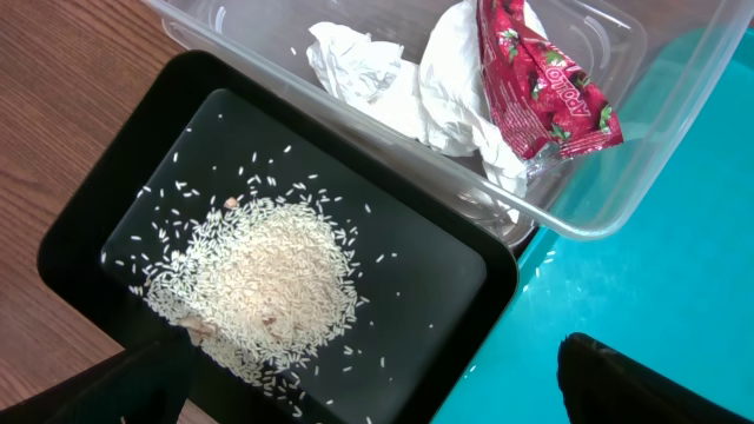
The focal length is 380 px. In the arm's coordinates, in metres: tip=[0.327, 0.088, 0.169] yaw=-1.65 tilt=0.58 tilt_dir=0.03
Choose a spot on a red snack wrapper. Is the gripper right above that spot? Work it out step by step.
Red snack wrapper: pixel (550, 107)
Spot straight below the gripper: (393, 292)
Offset right in the picture ≈ 0.087 m
Offset up in the picture ≈ 0.106 m
Picture right, in the arm's axes = (cos(yaw), sin(yaw)) = (cos(-1.65), sin(-1.65)) = (-0.079, -0.997)
Picture up, in the arm's axes = (-sin(yaw), cos(yaw)) = (0.997, -0.079)
Move = offset right * picture right + offset up * picture up = 0.087 * (-0.079, -0.997) + 0.106 * (0.997, -0.079) = (0.099, -0.095) m
Target = tip + move = (0.327, 0.088) + (0.099, -0.095) = (0.426, -0.007) m
Length of the move = sqrt(0.099^2 + (-0.095)^2) = 0.137 m
Lined up (within 0.02 m)? 0.137 >= 0.02, so no
